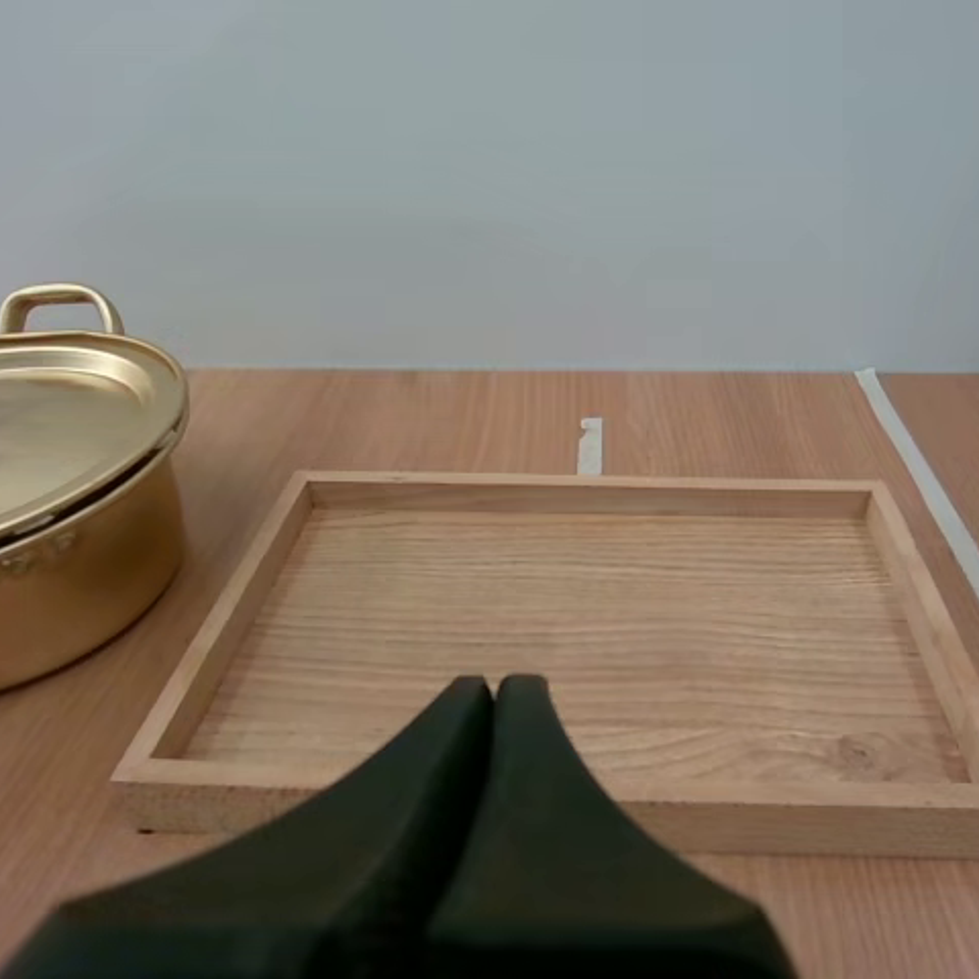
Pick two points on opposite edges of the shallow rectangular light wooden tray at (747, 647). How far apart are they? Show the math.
Real span ≈ 25.7 cm
Opposite edges: (190, 649), (973, 672)
Span in pixels = √((973 − 190)² + (672 − 649)²) = 783 px
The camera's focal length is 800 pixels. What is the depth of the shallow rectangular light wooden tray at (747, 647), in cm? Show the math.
Depth = focal length × real span ÷ span in pixels = 800 × 25.7 ÷ 783 = 26.3 cm
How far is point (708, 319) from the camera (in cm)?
46.0
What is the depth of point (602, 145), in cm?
40.5
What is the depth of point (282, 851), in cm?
6.3
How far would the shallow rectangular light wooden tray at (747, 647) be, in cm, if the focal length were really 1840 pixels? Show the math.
Depth = focal length × real span ÷ span in pixels = 1840 × 25.7 ÷ 783 = 60.4 cm
